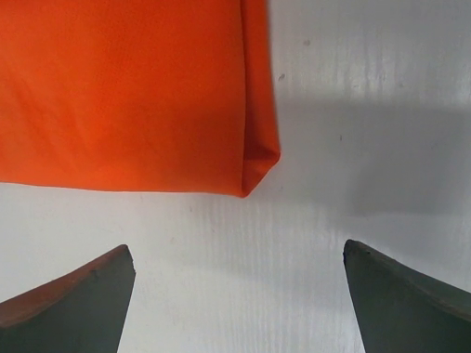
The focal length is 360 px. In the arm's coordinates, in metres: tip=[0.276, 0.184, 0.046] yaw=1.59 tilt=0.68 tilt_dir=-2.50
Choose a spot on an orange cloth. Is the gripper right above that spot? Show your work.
Orange cloth: pixel (85, 84)
Spot straight below the gripper: (272, 219)
Offset right in the picture: about -0.090 m
Offset up in the picture: about 0.064 m
Picture right, in the arm's axes = (cos(yaw), sin(yaw)) = (cos(1.59), sin(1.59)) = (-0.019, 1.000)
Picture up, in the arm's axes = (-sin(yaw), cos(yaw)) = (-1.000, -0.019)
Move = offset right * picture right + offset up * picture up = -0.090 * (-0.019, 1.000) + 0.064 * (-1.000, -0.019) = (-0.062, -0.091) m
New position = tip + move = (0.276, 0.184) + (-0.062, -0.091) = (0.214, 0.093) m
Length of the move = sqrt((-0.062)^2 + (-0.091)^2) = 0.110 m
Lined up (within 0.02 m)? 0.110 >= 0.02, so no
